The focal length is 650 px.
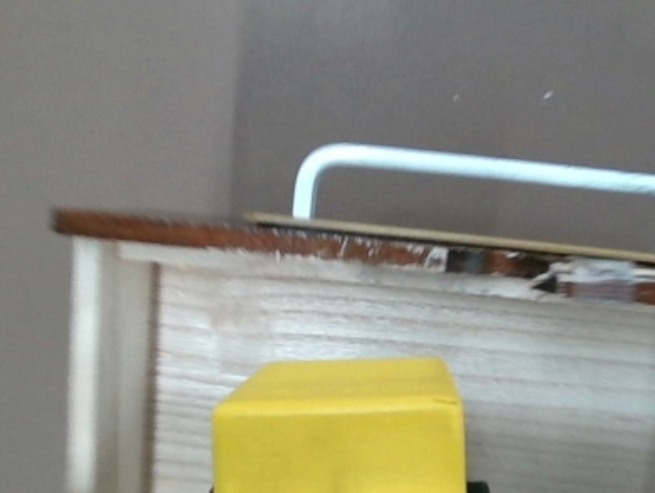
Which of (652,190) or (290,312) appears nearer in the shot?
(652,190)

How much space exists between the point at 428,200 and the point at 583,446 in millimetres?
174

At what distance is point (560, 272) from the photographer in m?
0.22

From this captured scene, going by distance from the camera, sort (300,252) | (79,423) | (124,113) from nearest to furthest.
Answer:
1. (300,252)
2. (79,423)
3. (124,113)

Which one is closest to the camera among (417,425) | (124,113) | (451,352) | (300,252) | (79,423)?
(417,425)

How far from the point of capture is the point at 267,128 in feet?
1.32

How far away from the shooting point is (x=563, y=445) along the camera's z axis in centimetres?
28.5

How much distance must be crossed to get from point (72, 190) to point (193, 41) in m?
0.12

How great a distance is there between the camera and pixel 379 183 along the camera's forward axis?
399 mm

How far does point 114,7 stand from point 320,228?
0.24 m

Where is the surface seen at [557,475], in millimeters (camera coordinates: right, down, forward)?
(106, 106, 287)

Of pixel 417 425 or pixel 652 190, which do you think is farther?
pixel 652 190

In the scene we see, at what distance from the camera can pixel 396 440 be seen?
4.99 inches

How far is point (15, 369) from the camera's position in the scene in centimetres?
44.4

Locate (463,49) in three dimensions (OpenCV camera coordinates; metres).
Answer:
(0.081, -0.116, 0.382)

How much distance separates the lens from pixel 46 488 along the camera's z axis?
0.45 meters

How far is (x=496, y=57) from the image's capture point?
1.246 feet

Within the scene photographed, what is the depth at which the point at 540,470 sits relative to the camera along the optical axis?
0.943 feet

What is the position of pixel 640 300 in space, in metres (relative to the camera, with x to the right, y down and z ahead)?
(0.106, 0.018, 0.209)

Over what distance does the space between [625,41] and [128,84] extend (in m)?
0.30

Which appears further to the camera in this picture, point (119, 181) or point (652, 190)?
point (119, 181)

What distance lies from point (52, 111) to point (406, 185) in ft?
0.73

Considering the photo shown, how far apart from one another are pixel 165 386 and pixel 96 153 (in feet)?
0.58
